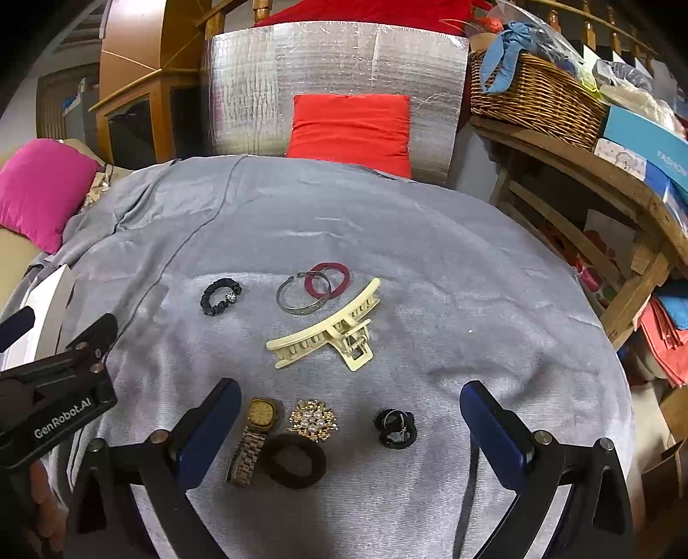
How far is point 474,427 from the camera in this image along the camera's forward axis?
0.090m

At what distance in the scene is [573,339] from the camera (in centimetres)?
26.4

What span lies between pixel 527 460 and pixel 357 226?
416 mm

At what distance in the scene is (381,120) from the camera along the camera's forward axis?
28.08 inches

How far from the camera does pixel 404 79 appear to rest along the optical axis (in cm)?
66.6

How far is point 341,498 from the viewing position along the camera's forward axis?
15.3 cm

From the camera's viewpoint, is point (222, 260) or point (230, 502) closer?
point (230, 502)

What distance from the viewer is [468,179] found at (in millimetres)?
941

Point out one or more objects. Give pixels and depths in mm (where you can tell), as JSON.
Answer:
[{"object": "thick brown hair tie", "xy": [293, 461]}, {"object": "dark red ring bracelet", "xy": [329, 281]}, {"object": "small shiny bead", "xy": [232, 296], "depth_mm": 288}, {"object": "metal band", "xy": [255, 434]}, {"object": "small black hair clip", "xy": [394, 428], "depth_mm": 185}, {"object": "thin silver metal bangle", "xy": [302, 293]}]

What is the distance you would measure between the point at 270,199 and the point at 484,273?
45.4 cm

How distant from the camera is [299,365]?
9.22 inches

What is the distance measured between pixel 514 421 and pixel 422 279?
0.275 meters

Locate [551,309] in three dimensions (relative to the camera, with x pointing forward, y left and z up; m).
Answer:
(0.297, -0.291, -0.009)

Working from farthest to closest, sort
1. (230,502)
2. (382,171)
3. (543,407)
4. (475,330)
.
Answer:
1. (382,171)
2. (475,330)
3. (543,407)
4. (230,502)

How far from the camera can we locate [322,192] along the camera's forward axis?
557mm

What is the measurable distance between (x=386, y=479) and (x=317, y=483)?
0.050 m

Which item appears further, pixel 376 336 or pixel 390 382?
pixel 376 336

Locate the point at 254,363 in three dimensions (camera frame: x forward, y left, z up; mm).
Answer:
(233, 88, -56)
